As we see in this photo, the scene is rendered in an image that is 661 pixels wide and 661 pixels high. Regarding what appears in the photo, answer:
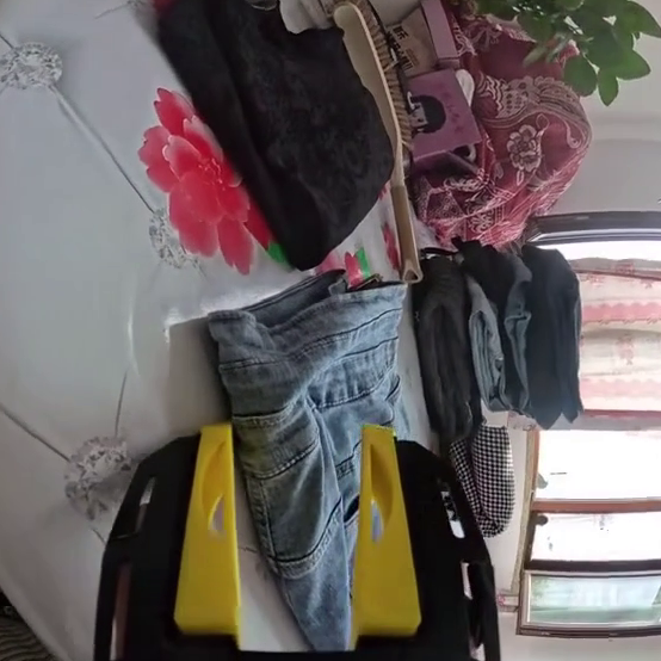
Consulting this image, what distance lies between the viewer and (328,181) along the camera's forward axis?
0.276 metres

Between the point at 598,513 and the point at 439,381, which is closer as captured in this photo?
the point at 439,381

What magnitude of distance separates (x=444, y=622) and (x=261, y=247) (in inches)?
8.91

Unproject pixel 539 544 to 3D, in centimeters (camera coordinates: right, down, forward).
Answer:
(171.5, 154.0, 199.0)

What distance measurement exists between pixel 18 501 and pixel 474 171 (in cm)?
90.6

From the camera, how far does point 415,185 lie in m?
0.834

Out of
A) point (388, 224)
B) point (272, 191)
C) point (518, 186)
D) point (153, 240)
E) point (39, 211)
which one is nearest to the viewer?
point (39, 211)

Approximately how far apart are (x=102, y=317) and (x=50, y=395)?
0.119 feet

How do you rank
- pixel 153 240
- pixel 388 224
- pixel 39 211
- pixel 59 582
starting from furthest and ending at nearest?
1. pixel 388 224
2. pixel 153 240
3. pixel 39 211
4. pixel 59 582

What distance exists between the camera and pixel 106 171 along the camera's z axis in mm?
124

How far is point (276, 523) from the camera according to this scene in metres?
0.160

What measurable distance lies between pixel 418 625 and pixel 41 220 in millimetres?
169

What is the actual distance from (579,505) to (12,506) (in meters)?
2.940

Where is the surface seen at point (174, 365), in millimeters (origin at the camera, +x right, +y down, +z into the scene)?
(-70, 13, 143)

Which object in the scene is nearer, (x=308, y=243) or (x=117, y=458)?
(x=117, y=458)

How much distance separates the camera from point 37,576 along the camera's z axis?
6.3 centimetres

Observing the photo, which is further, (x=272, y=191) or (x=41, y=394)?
(x=272, y=191)

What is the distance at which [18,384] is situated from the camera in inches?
3.18

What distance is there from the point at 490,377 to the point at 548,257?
0.935 ft

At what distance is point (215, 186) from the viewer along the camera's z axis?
0.636 ft

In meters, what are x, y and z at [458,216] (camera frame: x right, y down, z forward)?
(0.354, -0.331, 0.910)

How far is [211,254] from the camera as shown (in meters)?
0.181

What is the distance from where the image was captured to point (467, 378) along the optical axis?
26.42 inches
